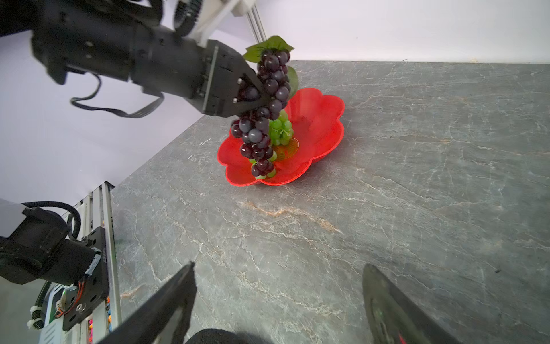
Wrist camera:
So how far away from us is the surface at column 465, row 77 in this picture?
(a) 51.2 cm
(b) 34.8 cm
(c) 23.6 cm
b
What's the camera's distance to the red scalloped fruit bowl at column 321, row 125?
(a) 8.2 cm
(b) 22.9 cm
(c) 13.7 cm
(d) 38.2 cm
d
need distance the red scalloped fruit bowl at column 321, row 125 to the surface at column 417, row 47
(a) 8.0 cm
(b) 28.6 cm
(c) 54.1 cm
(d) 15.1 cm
b
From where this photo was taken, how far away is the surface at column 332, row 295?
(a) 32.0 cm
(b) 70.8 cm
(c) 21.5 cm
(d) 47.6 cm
c
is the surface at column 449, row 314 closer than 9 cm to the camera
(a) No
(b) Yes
a
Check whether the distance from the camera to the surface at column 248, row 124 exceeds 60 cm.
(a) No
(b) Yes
a
